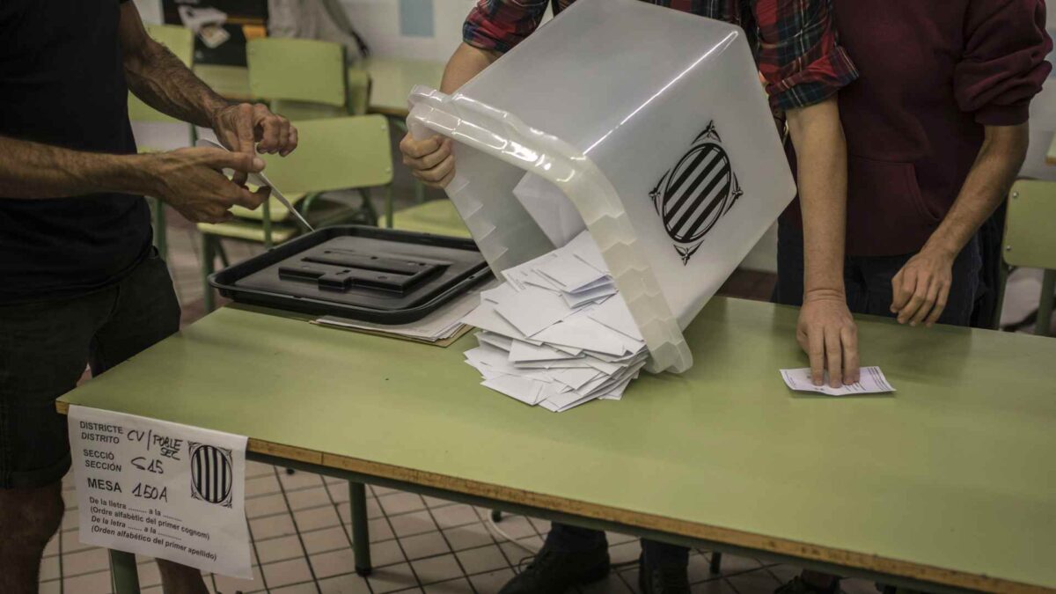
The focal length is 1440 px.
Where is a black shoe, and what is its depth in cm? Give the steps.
Position in the image: (559, 571)
Edge pixels: (498, 590), (607, 558)
Span in the image = sqrt((607 - 498)**2 + (590 - 558)**2) = 114 px
True span ~ 22.5 cm
Distance = focal length * true span / span in the image = 1440 * 22.5 / 114 = 284.2 cm
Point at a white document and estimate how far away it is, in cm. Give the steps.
Position in the image: (162, 490)
Edge pixels: (70, 436), (248, 541)
Span in the image = sqrt((248 - 70)**2 + (541 - 436)**2) = 207 px
True span ~ 30.4 cm
Distance = focal length * true span / span in the image = 1440 * 30.4 / 207 = 211.5 cm
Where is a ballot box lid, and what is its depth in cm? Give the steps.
Position in the image: (359, 274)
Edge pixels: (209, 280), (487, 269)
Span in the image = sqrt((487 - 209)**2 + (280 - 269)**2) = 278 px
True span ~ 48.5 cm
Distance = focal length * true span / span in the image = 1440 * 48.5 / 278 = 251.2 cm
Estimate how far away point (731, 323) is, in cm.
243.0
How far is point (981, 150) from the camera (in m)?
2.354
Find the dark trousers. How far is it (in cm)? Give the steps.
Position in the image: (876, 279)
Edge pixels: (777, 268), (982, 289)
Span in the image = sqrt((982 - 777)**2 + (289 - 268)**2) = 206 px
True span ~ 36.0 cm
Distance = focal length * true span / span in the image = 1440 * 36.0 / 206 = 251.7 cm
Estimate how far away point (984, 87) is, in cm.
227.7
